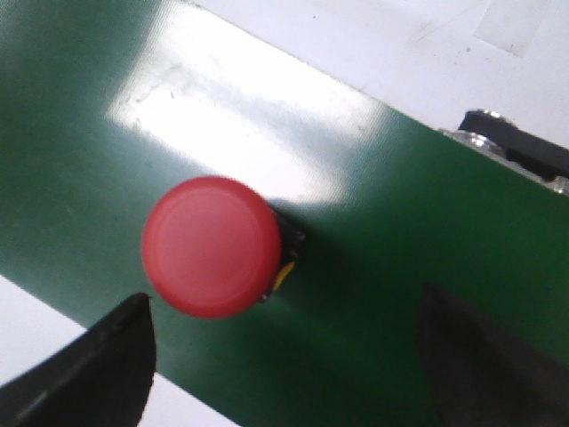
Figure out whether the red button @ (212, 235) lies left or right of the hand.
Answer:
left
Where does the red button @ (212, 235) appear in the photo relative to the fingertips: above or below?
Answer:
above
